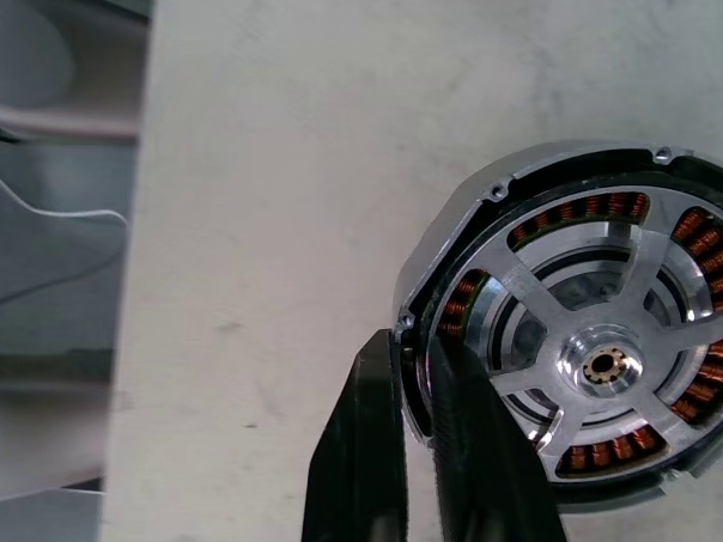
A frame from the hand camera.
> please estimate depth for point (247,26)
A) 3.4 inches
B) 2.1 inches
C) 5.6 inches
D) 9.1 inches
C
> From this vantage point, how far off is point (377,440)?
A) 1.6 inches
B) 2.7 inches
B
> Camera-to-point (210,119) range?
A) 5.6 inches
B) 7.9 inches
A
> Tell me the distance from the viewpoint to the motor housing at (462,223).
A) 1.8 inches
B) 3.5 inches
B
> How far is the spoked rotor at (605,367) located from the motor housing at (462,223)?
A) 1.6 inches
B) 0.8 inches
A
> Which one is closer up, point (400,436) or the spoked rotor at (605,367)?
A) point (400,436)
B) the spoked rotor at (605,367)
A
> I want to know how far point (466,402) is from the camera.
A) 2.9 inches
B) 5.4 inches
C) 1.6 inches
A
